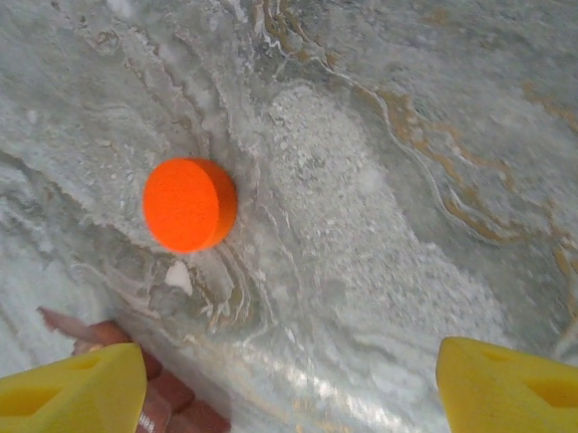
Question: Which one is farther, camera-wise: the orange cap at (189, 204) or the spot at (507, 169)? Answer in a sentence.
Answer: Between the orange cap at (189, 204) and the spot at (507, 169), the greater distance from the camera belongs to the orange cap at (189, 204).

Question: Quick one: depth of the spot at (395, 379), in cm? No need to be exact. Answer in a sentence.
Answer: In camera coordinates, the spot at (395, 379) has a depth of 18 centimeters.

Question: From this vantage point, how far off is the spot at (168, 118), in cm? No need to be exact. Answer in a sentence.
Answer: Seen from the camera, the spot at (168, 118) lies at a depth of 23 centimeters.

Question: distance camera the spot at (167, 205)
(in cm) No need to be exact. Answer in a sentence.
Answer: From the viewpoint of this photo, the spot at (167, 205) is 21 centimeters away.

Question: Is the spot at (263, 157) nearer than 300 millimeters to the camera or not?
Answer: yep

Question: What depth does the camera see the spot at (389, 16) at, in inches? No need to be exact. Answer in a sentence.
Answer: In camera coordinates, the spot at (389, 16) has a depth of 7 inches.

